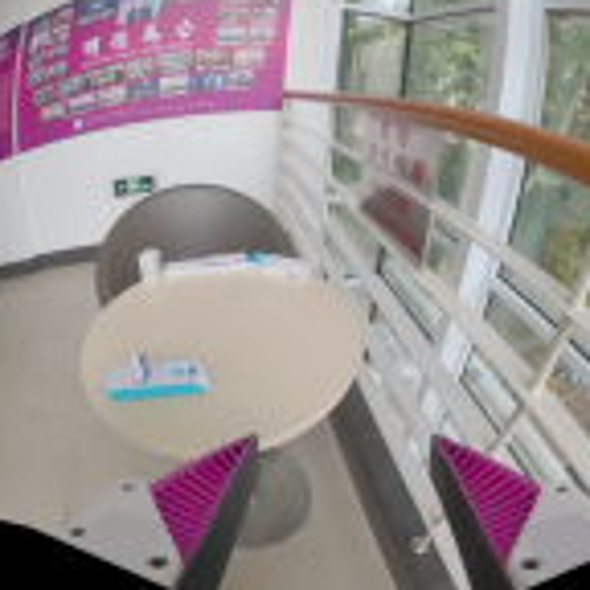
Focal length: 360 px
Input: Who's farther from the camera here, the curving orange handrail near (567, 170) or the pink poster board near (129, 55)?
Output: pink poster board
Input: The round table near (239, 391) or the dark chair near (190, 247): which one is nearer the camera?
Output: round table
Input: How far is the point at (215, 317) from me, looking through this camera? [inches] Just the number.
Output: 29.8
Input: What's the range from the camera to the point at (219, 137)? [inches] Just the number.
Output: 94.9
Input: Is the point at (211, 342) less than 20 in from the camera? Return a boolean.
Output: False
